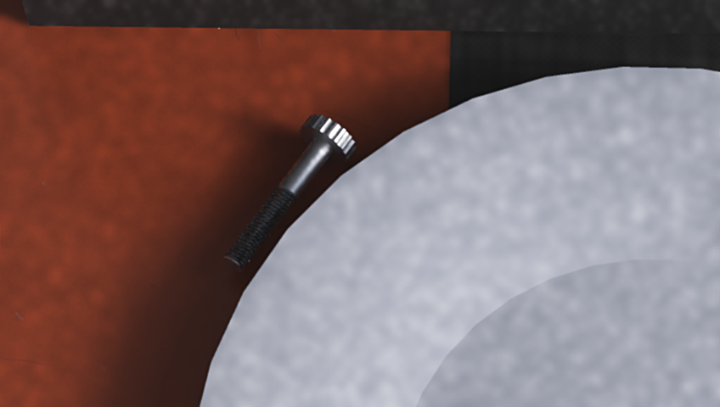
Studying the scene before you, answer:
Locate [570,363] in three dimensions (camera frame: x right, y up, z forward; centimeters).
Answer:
(5.1, -3.8, 56.6)

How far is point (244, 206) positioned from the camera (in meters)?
0.59

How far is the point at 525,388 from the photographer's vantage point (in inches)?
22.18

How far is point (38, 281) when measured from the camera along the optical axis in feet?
1.91

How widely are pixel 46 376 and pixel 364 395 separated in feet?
0.26

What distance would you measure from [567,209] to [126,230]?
11.0 centimetres

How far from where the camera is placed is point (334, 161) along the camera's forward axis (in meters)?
0.59

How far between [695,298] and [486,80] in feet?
0.26

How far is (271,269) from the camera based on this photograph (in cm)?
56.5

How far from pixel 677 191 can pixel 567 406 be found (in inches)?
2.42

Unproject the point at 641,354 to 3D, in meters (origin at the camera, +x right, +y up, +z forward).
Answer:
(0.068, -0.036, 0.567)

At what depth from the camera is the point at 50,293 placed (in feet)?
1.91

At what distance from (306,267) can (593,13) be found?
10.3cm

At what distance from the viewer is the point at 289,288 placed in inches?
22.21

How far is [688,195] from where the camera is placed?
0.58 meters

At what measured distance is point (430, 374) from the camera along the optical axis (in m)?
0.56

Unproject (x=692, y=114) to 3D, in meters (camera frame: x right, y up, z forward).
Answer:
(0.082, 0.022, 0.584)

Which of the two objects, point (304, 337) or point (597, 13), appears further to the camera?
point (597, 13)

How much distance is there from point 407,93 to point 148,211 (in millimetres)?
73
